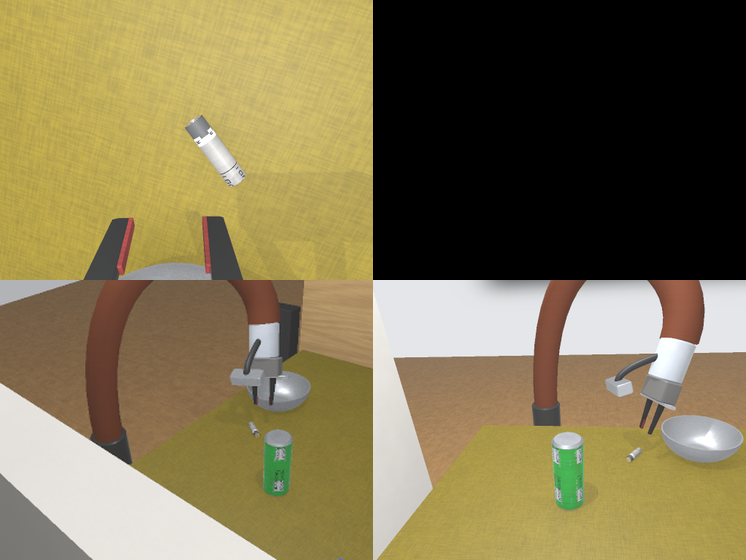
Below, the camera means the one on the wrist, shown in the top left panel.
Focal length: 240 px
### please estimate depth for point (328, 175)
16.0cm

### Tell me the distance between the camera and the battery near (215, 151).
15.2cm

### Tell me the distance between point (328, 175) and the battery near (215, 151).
8.0cm

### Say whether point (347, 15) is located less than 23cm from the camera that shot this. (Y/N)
Y

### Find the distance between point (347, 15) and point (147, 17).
12.0cm

